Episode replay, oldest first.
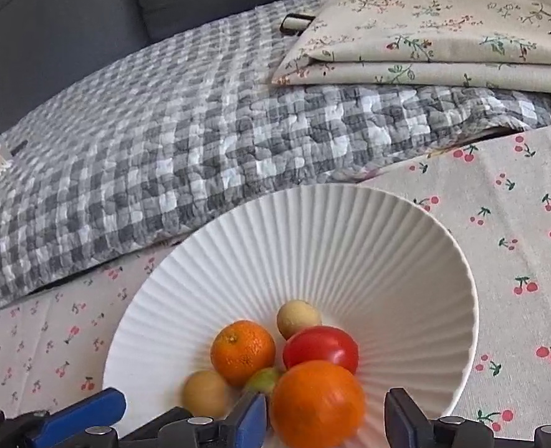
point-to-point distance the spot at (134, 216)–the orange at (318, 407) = 27.4 centimeters.
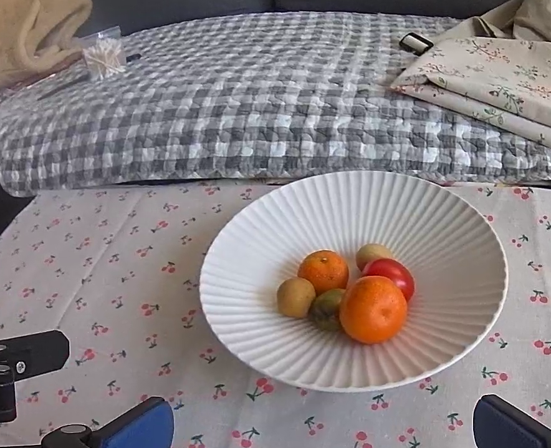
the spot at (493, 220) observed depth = 37.0 centimeters.
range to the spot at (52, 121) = 60.2 centimeters.
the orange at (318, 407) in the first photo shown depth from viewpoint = 18.5 centimeters.
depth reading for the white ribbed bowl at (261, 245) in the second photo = 36.7 centimeters.
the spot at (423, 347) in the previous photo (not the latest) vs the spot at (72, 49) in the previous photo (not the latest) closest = The spot at (423, 347) in the previous photo (not the latest).
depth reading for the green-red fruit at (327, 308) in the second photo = 30.0 centimeters.
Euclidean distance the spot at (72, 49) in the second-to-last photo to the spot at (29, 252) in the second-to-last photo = 56.7 centimeters.
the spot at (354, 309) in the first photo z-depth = 25.8 centimeters.
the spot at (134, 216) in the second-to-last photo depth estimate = 40.2 centimeters.
